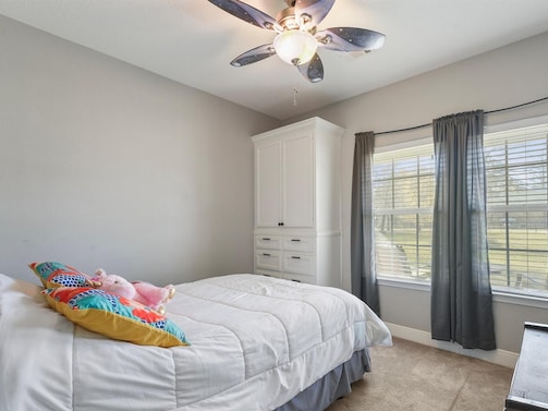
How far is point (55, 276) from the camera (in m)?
1.426
